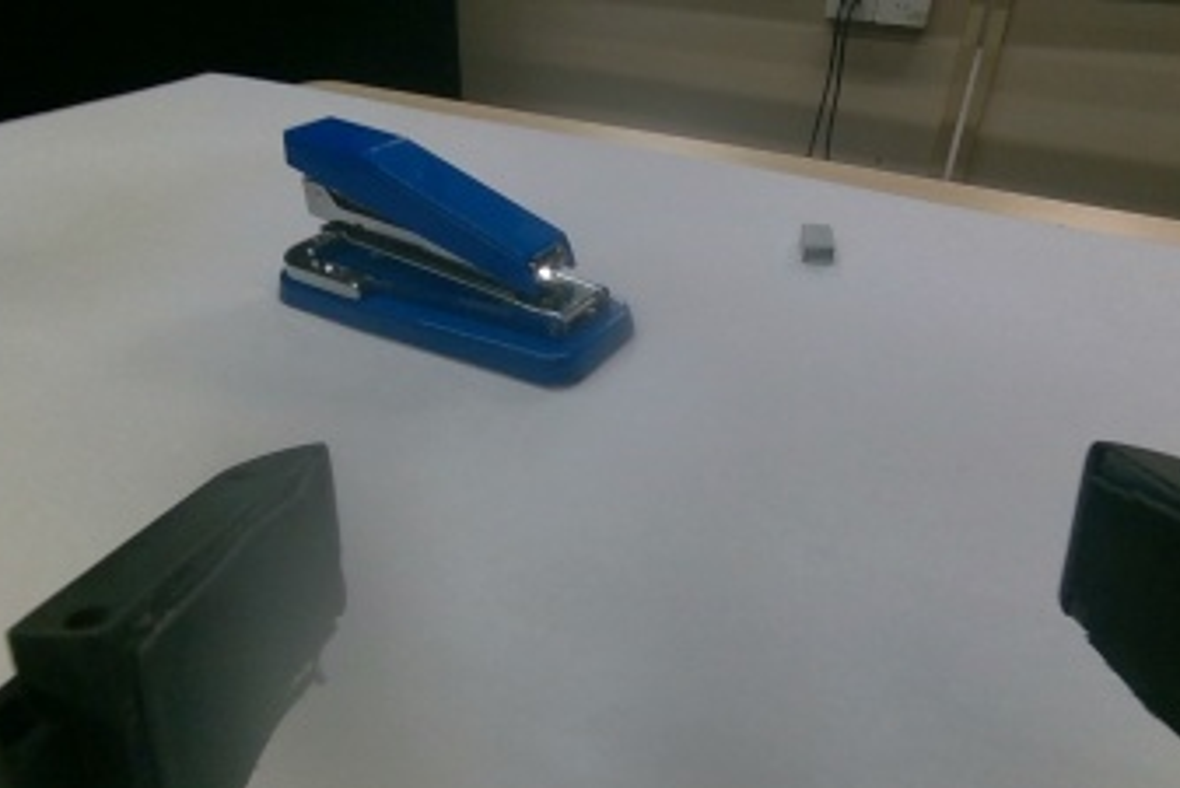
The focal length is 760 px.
I need the width of the blue stapler. Reply in plain English. -> A gripper closing on the blue stapler needs an opening of about 5.8 cm.
Tell me how far into the scene the blue stapler sits, measured from the camera. Reply in plain English. -> Looking through the camera, the blue stapler is about 26.1 cm away.
